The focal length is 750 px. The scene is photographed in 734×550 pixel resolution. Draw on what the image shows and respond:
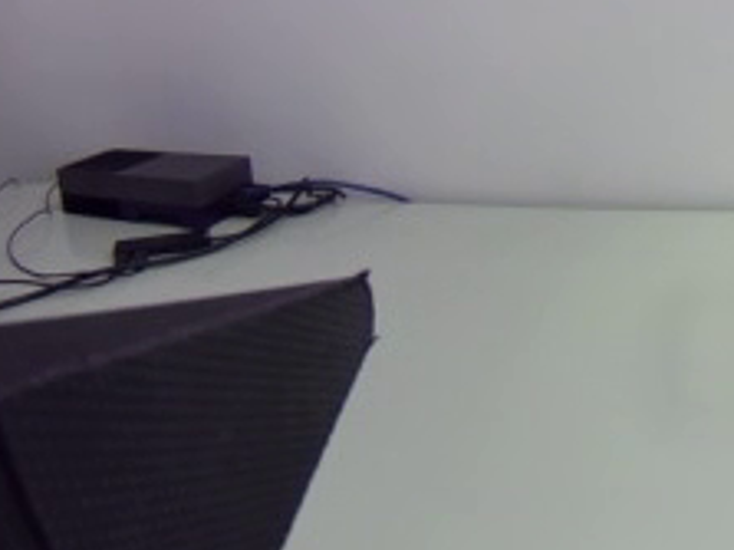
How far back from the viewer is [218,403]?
78mm

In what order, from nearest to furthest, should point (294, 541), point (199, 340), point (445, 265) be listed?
1. point (199, 340)
2. point (294, 541)
3. point (445, 265)

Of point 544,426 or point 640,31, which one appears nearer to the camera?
point 544,426

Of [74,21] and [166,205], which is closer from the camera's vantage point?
[166,205]

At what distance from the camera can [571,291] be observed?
23.38 inches

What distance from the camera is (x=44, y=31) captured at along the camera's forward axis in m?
1.021

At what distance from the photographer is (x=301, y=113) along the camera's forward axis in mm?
889

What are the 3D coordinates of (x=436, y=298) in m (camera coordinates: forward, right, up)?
(0.610, 0.056, -0.019)

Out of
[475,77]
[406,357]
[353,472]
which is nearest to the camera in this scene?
[353,472]

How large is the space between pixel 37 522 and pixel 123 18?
3.310ft

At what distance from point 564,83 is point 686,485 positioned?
1.674 ft

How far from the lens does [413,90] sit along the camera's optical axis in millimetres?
820

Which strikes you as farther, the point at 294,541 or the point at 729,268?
the point at 729,268

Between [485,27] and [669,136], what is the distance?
23.1 centimetres

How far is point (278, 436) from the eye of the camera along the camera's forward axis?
8.8 cm

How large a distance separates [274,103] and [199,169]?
12.9cm

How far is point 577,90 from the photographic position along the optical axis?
745 mm

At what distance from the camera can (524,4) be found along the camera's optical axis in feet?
2.398

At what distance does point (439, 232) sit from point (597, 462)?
0.411 m

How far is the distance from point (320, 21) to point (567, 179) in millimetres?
338

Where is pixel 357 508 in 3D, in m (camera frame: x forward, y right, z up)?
(0.379, -0.011, -0.121)

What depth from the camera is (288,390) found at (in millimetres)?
90

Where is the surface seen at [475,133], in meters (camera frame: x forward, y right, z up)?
(0.810, 0.120, 0.156)
